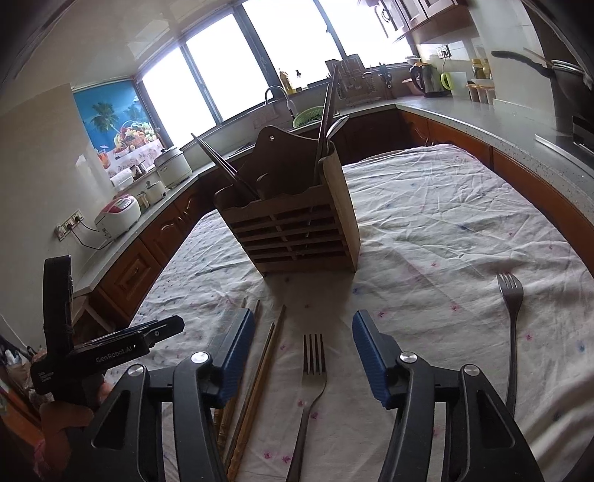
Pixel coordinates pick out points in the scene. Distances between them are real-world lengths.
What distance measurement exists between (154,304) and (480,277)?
21.53 inches

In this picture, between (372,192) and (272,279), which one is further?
(372,192)

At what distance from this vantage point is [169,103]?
1755 mm

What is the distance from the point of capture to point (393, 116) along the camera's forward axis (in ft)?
3.529

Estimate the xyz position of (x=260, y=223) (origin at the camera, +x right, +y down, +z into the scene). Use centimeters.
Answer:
(-4.9, -3.6, 26.6)

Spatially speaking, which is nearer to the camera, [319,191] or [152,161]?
[319,191]

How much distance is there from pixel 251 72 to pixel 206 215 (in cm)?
179.6

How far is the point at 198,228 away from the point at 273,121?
1480 mm

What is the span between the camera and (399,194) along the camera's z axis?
1.205 feet

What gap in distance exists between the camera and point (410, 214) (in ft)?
1.034

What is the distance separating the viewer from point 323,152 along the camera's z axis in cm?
24.2

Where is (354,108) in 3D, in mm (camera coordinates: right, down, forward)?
(354, -985, 1281)

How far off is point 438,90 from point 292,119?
114.0 cm

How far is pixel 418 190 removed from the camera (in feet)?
1.162

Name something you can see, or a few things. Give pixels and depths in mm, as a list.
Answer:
- tabletop (445, 222): 270 mm
- wooden holder (293, 226): 258 mm

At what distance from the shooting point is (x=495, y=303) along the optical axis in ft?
0.523

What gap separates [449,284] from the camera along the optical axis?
0.203 m

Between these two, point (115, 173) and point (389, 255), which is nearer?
point (389, 255)
